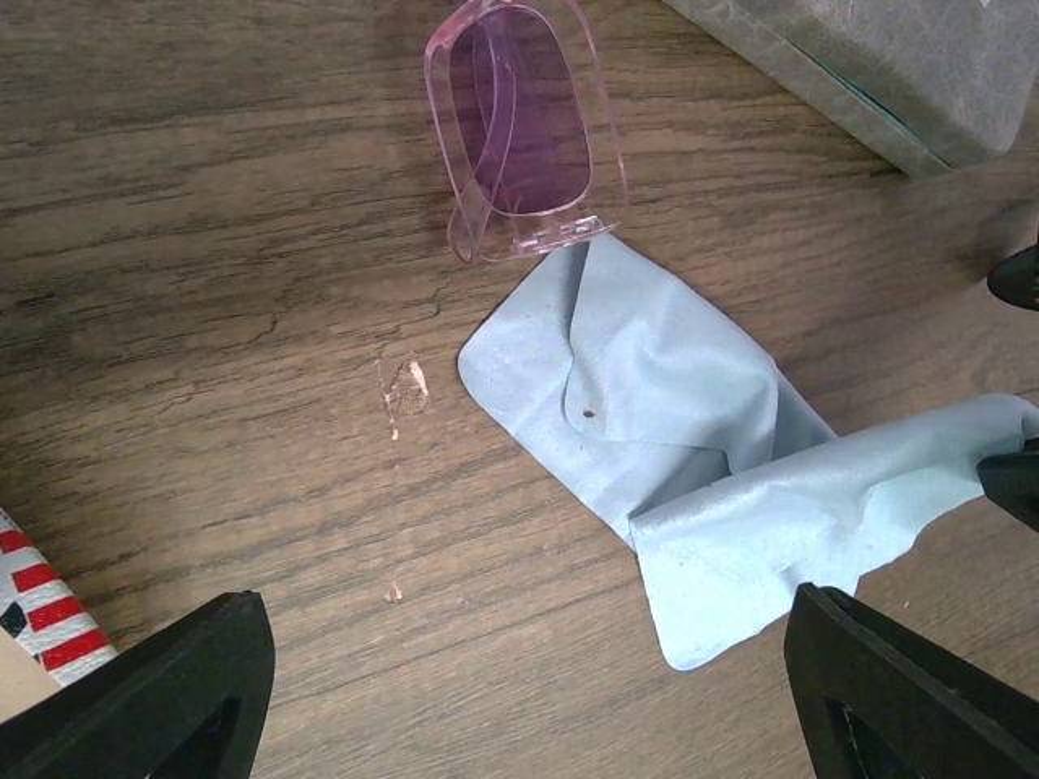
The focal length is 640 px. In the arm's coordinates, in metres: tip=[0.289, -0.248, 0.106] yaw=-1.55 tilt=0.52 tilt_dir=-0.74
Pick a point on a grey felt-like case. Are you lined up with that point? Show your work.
Grey felt-like case: at (929, 80)
Spot straight below the gripper: (405, 495)
Offset right in the image ≈ 0.163 m
Offset up in the image ≈ 0.127 m
Image right, in the arm's axes = (cos(yaw), sin(yaw)) = (cos(-1.55), sin(-1.55)) = (0.021, -1.000)
Image up, in the arm's axes = (-sin(yaw), cos(yaw)) = (1.000, 0.021)
Move = offset right * image right + offset up * image up = 0.163 * (0.021, -1.000) + 0.127 * (1.000, 0.021) = (0.130, -0.160) m
Target = tip + move = (0.289, -0.248) + (0.130, -0.160) = (0.419, -0.408) m
Length of the move = sqrt(0.130^2 + (-0.160)^2) = 0.206 m
Lined up (within 0.02 m)? 0.206 >= 0.02, so no
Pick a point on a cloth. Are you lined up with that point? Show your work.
Cloth: at (622, 380)
Spot straight below the gripper: (405, 495)
Offset right in the image ≈ 0.070 m
Offset up in the image ≈ 0.032 m
Image right, in the arm's axes = (cos(yaw), sin(yaw)) = (cos(-1.55), sin(-1.55)) = (0.021, -1.000)
Image up, in the arm's axes = (-sin(yaw), cos(yaw)) = (1.000, 0.021)
Move = offset right * image right + offset up * image up = 0.070 * (0.021, -1.000) + 0.032 * (1.000, 0.021) = (0.033, -0.069) m
Target = tip + move = (0.289, -0.248) + (0.033, -0.069) = (0.322, -0.317) m
Length of the move = sqrt(0.033^2 + (-0.069)^2) = 0.076 m
Lined up (within 0.02 m)? 0.076 >= 0.02, so no
